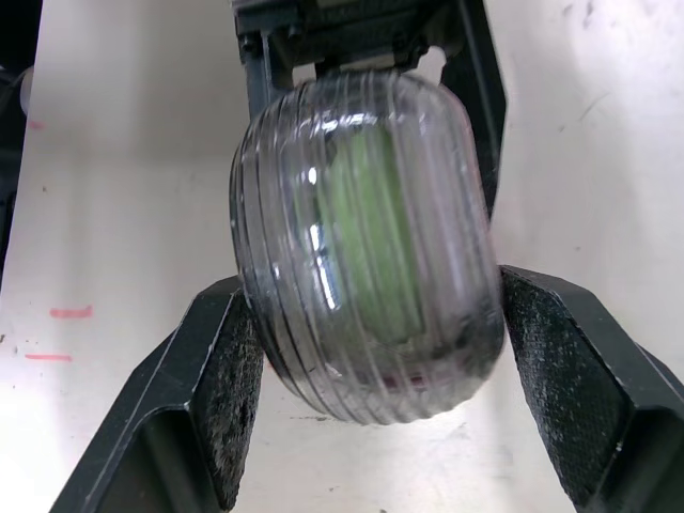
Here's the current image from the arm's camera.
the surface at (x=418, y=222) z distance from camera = 0.07 m.
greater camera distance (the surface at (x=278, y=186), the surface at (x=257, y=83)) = The surface at (x=257, y=83).
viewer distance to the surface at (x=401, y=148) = 0.07 m.
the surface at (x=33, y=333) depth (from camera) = 0.19 m.
